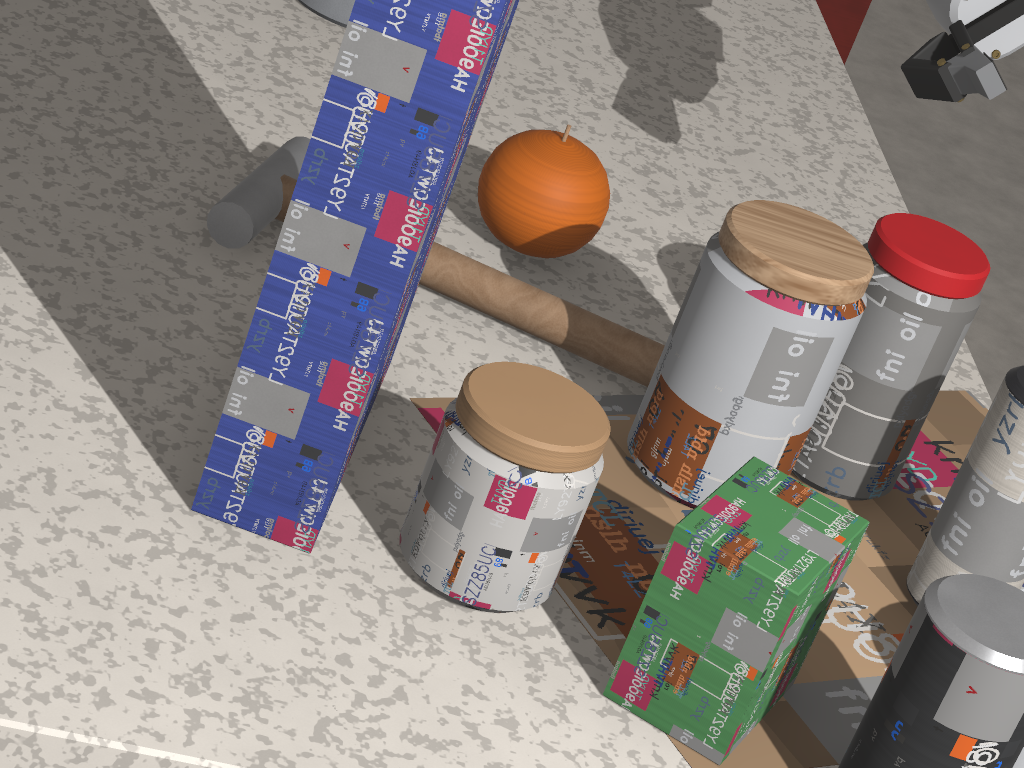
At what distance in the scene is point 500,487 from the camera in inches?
47.04

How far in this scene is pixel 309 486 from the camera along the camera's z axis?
1.212 meters

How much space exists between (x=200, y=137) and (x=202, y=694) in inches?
20.11

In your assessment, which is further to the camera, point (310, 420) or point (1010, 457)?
point (1010, 457)

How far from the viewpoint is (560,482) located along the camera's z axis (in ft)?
3.934

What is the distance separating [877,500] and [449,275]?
26.0cm

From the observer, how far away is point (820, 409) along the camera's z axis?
1.411 metres

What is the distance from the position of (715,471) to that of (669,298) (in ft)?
0.766

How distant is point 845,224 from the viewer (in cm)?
174.1

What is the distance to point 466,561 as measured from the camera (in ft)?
3.987

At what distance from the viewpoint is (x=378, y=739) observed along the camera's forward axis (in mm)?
1130

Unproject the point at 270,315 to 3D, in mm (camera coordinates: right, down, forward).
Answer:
(-105, -30, 1175)

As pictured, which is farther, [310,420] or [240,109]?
[240,109]

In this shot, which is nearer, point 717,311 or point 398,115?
point 398,115

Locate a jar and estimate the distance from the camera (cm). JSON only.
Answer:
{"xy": [750, 349], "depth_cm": 132.2}

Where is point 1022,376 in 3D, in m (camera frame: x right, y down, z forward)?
(0.248, -0.004, 1.311)

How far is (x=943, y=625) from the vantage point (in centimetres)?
111.8

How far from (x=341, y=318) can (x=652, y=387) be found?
0.253 metres
